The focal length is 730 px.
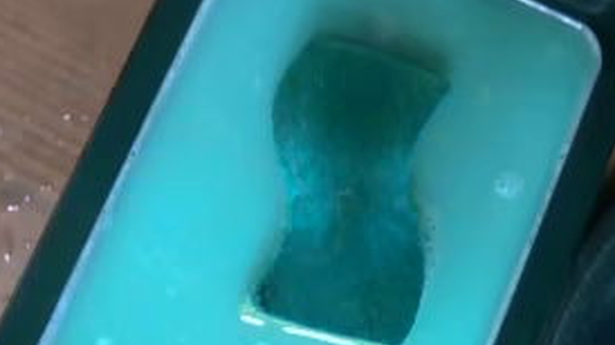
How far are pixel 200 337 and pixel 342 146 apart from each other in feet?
0.32

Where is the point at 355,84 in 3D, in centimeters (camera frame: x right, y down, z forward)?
(2.0, -3.6, 29.5)

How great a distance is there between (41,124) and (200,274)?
0.295ft

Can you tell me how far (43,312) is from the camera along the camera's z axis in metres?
0.31

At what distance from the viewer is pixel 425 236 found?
295 millimetres

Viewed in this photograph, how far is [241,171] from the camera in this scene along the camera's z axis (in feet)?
1.03

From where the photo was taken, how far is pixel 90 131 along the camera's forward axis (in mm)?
320

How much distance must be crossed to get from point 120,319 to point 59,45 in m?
0.12

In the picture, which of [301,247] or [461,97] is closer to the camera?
[301,247]

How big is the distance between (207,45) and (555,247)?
6.80 inches

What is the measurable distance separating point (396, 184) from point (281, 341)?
82 mm

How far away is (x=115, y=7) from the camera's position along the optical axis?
0.33 meters

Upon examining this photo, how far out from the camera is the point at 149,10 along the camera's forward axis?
0.33 metres

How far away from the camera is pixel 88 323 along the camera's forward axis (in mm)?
309

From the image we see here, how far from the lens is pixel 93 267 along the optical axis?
310mm

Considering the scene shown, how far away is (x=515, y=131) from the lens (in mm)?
317

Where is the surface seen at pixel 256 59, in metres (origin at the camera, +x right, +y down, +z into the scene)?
(-0.020, -0.048, 0.319)

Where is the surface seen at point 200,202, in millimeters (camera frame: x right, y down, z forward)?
(-43, 13, 313)

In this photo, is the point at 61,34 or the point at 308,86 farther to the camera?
the point at 61,34

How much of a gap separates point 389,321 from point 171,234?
97mm

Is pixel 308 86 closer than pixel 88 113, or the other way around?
pixel 308 86
